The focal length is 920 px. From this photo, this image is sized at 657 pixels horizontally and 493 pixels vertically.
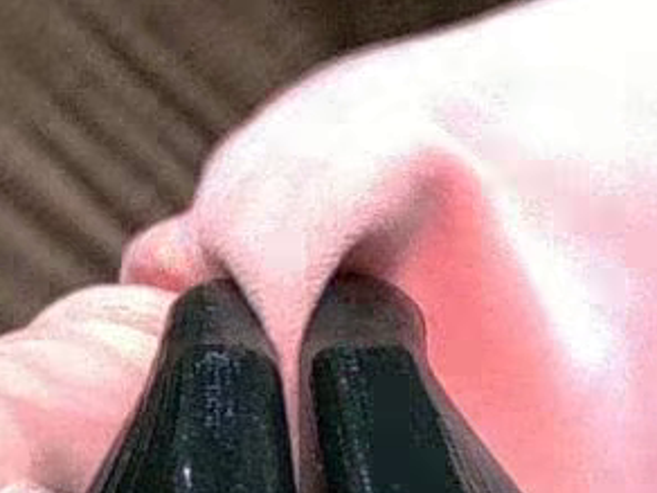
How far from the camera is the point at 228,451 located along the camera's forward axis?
6.5 cm

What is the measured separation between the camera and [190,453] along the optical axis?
0.212 feet

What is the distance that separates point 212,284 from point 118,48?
17.82 inches

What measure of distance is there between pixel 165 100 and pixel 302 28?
10.0cm

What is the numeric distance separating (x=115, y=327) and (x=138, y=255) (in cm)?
1.9

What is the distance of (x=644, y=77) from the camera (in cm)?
13.6

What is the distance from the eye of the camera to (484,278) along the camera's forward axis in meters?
0.106

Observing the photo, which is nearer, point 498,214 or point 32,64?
point 498,214

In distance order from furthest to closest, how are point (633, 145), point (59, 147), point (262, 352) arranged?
point (59, 147) > point (633, 145) > point (262, 352)

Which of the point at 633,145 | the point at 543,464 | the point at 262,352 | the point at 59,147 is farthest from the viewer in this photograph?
the point at 59,147

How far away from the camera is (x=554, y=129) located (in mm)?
124

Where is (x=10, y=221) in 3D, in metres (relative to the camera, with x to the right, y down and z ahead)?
(-0.165, -0.013, 0.459)

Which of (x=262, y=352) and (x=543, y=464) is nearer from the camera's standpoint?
(x=262, y=352)

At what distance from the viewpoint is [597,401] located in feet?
0.348

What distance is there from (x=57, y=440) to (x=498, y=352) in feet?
0.159

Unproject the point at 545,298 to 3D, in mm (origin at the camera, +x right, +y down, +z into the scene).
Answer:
(24, 6, 108)

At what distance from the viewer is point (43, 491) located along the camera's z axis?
0.085 meters

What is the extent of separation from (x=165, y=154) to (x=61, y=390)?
434mm

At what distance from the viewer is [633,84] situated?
0.135 meters

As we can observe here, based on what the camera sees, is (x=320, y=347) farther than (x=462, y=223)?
No

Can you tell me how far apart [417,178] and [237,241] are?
0.074 feet

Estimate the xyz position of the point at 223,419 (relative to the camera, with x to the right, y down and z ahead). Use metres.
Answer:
(-0.008, 0.013, 0.067)

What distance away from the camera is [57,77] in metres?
0.491
